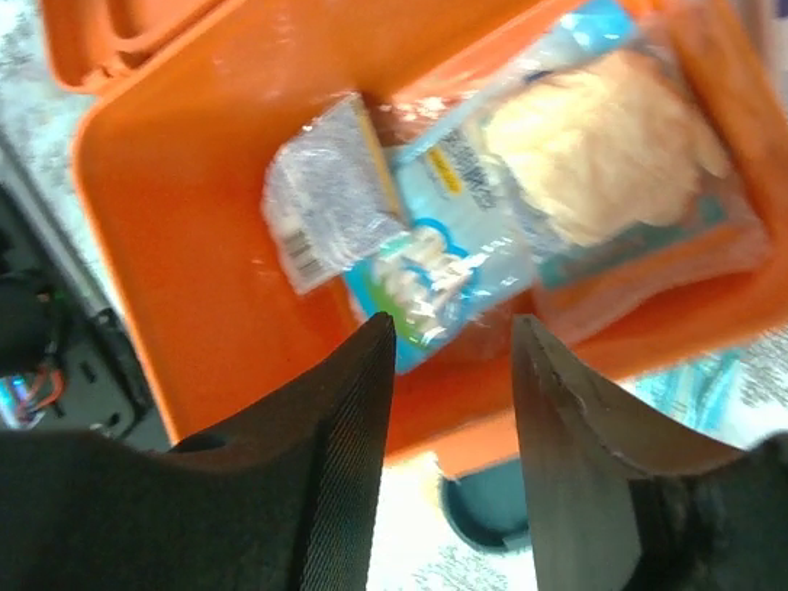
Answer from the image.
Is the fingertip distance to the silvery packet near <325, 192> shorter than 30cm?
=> Yes
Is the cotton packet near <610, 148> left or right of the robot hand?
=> Right
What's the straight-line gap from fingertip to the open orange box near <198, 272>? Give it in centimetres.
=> ~15.2cm
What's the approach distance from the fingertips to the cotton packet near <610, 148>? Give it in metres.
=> ~0.118m
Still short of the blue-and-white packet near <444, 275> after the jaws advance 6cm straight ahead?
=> Yes
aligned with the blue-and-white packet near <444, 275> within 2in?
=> No
